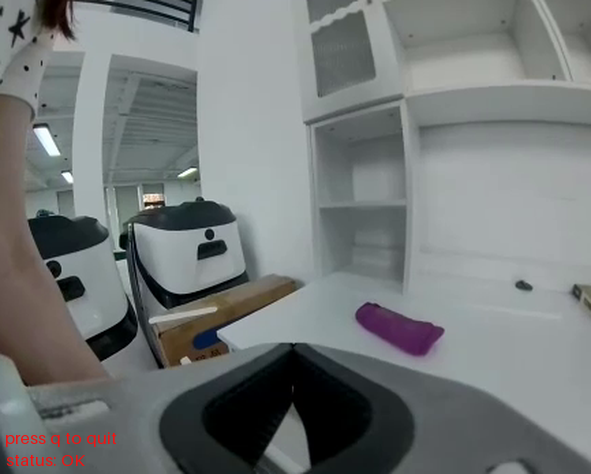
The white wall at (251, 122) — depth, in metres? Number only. 1.096
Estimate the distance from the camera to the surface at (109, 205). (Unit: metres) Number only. 4.897
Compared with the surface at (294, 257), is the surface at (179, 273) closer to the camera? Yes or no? Yes
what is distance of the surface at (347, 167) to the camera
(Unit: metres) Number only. 0.735
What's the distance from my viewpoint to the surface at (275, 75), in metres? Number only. 0.919
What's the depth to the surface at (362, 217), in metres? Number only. 0.769
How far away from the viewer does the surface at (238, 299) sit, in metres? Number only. 0.757
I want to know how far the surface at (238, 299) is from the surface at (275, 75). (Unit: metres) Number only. 1.100
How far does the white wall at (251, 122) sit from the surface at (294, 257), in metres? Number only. 0.809
